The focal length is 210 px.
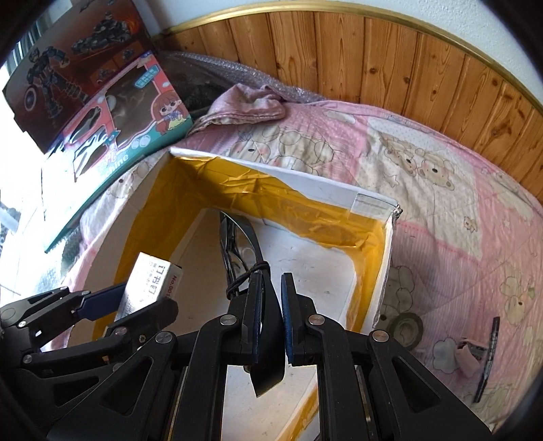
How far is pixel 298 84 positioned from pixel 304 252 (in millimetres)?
361

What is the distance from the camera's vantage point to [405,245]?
0.751 feet

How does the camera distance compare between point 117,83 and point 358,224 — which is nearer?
point 358,224

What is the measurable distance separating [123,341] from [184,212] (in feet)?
0.684

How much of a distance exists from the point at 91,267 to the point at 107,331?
0.376 ft

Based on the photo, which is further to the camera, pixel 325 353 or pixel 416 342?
pixel 416 342

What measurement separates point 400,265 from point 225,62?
1.701 feet

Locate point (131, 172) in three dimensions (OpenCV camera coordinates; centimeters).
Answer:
(-24.3, -9.3, 30.6)

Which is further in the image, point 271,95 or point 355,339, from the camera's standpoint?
point 271,95

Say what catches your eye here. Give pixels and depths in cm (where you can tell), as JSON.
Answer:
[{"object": "crumpled cloth", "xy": [244, 105], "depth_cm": 35.5}, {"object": "black marker", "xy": [489, 359]}, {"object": "pink stapler", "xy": [468, 356]}, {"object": "pink bear-print bedspread", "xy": [441, 210], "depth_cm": 23.8}, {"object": "wood-panelled wall", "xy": [407, 61]}, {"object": "tape roll", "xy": [405, 327], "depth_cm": 18.0}]

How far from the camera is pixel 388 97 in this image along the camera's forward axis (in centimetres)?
30.0

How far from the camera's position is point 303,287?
0.745ft

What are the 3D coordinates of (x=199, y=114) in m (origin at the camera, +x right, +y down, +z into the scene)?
(-0.155, -0.246, 0.404)

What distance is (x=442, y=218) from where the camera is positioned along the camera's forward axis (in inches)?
9.11

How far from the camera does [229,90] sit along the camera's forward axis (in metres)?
0.363

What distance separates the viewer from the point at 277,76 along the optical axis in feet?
1.233

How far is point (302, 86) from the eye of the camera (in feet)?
1.234

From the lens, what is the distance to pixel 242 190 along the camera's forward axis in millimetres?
205
